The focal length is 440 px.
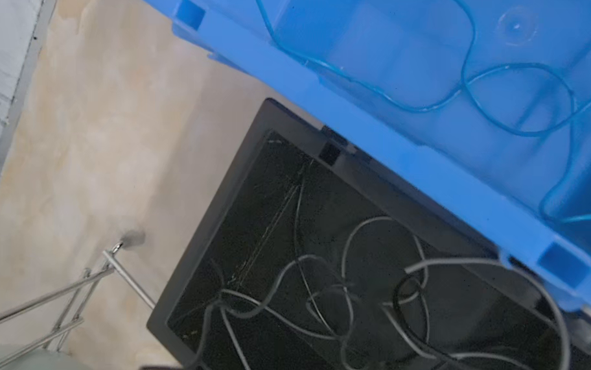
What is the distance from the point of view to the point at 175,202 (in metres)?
0.279

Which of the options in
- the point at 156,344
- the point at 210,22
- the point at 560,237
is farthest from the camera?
the point at 156,344

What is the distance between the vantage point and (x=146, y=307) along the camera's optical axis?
11.42 inches

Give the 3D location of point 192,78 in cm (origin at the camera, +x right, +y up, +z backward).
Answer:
(-6.6, 6.2, -27.0)

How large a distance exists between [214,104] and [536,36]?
0.170 metres

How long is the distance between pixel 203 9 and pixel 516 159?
159 mm

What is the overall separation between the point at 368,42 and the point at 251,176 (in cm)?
9.8

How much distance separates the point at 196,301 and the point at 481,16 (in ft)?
0.623

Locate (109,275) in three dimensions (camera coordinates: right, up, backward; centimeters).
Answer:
(-13.4, -6.1, -29.9)

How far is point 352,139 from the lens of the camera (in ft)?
0.432

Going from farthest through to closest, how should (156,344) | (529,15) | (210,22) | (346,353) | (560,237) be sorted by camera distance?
(156,344)
(346,353)
(529,15)
(210,22)
(560,237)

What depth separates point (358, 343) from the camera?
245 millimetres

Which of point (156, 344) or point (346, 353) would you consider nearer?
point (346, 353)

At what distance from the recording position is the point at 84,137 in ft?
0.978

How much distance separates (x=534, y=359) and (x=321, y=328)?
0.104 meters

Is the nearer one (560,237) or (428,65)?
(560,237)

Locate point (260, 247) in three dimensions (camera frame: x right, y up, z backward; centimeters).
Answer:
(-2.2, -3.5, -25.7)

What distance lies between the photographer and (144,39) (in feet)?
0.917

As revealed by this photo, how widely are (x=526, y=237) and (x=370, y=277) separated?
0.127 meters

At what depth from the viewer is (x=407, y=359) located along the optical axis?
237 mm

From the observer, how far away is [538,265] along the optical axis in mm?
122

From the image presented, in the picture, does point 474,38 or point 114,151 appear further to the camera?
point 114,151

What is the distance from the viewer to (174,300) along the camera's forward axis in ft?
0.645
